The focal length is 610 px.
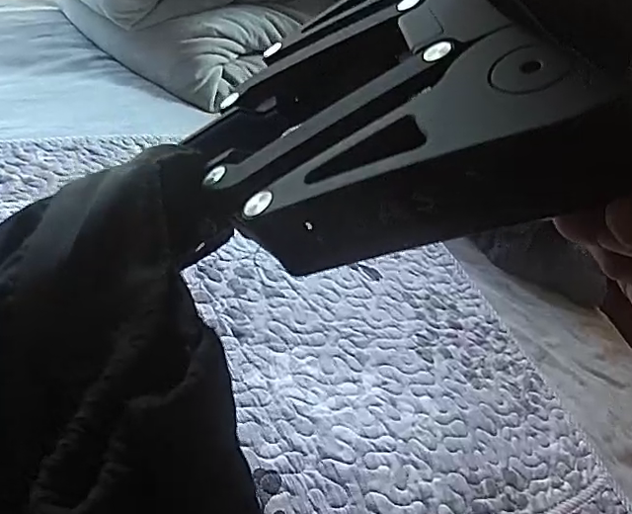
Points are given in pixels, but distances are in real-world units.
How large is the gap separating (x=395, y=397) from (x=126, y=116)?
1.883ft

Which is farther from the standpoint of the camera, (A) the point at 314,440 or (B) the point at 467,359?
(B) the point at 467,359

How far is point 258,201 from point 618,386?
0.876 m

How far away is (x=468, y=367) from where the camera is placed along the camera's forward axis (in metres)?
0.666

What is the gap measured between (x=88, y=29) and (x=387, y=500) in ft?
3.425

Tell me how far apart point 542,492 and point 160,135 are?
2.163 feet

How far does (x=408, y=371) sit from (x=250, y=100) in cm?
47.1

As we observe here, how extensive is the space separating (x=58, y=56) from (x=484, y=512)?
992 mm

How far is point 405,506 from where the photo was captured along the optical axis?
1.518 feet

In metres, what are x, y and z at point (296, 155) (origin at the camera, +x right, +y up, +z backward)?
(-0.004, 0.025, -0.148)

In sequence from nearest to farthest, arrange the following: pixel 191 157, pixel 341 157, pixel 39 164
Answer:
pixel 341 157 < pixel 191 157 < pixel 39 164

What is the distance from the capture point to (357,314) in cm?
65.4

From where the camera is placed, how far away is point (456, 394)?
613 millimetres

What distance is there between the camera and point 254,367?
1.697 ft

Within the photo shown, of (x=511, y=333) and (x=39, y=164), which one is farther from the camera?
(x=511, y=333)

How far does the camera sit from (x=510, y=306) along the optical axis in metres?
0.855

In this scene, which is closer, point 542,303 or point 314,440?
point 314,440

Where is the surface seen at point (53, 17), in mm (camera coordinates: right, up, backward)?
(-526, 553, -1173)

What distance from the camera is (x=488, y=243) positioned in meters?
0.961

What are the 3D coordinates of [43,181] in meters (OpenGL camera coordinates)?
(-0.305, 0.097, -0.647)

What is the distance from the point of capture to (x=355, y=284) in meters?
0.702

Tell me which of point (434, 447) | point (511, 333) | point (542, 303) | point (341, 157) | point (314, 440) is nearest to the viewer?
point (341, 157)

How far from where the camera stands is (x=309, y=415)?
493mm
